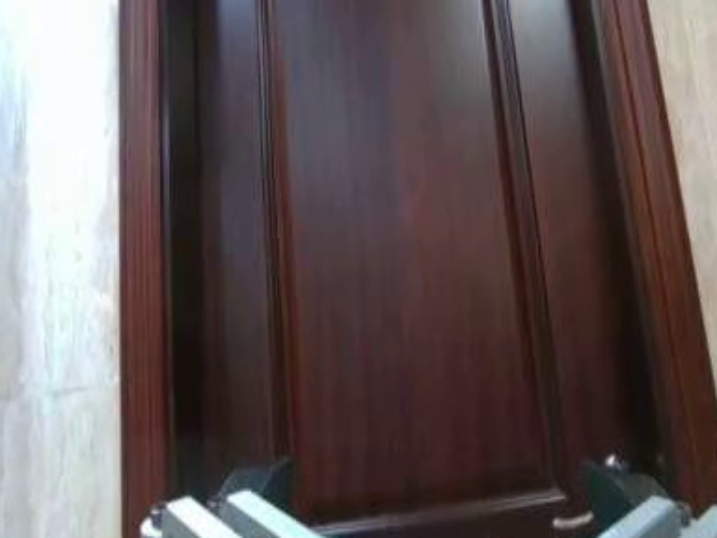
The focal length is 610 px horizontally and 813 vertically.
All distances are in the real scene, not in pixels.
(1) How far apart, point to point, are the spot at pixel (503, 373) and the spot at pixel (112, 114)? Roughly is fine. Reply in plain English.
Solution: The real-world distance between the spot at pixel (503, 373) and the spot at pixel (112, 114) is approximately 71 cm.
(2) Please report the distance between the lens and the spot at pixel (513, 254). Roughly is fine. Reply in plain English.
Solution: The camera sees the spot at pixel (513, 254) at a depth of 97 cm.
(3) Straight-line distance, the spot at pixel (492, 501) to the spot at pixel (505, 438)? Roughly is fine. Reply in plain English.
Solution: The straight-line distance between the spot at pixel (492, 501) and the spot at pixel (505, 438) is 7 cm.
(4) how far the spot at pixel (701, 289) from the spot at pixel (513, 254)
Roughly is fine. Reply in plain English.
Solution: distance from the spot at pixel (701, 289) to the spot at pixel (513, 254) is roughly 28 cm
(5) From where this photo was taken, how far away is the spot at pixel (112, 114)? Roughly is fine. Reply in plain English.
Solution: Looking through the camera, the spot at pixel (112, 114) is about 105 cm away.
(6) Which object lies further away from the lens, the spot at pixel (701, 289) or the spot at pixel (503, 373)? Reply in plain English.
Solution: Of the pair the spot at pixel (701, 289) and the spot at pixel (503, 373), the one farther out is the spot at pixel (503, 373).
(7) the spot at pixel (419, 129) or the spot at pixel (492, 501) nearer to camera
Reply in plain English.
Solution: Of the spot at pixel (492, 501) and the spot at pixel (419, 129), the one nearer the lens is the spot at pixel (492, 501).
